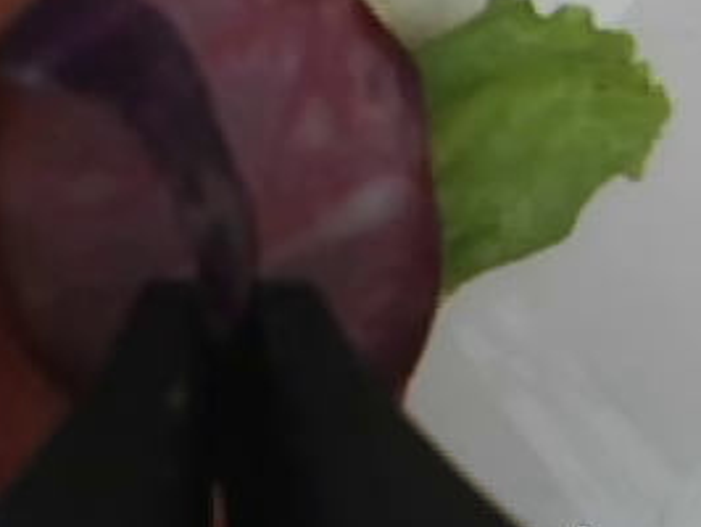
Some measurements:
* **the dark purple cabbage leaf seen at [119, 72] camera depth:** 0.134 m
* **distance from the dark purple cabbage leaf seen at [119, 72] to the meat patty seen at [328, 143]:** 0.026 m
* **nearer of the spot at [412, 512] and the spot at [259, 151]:** the spot at [412, 512]
* **which farther the spot at [583, 259] vs the spot at [317, 222]:** the spot at [583, 259]
* **the meat patty seen at [328, 143] camera range:** 0.147 m
* **Euclidean distance the spot at [662, 35] to the spot at [583, 259]:** 0.036 m
* **the spot at [649, 293] camera depth:** 0.207 m
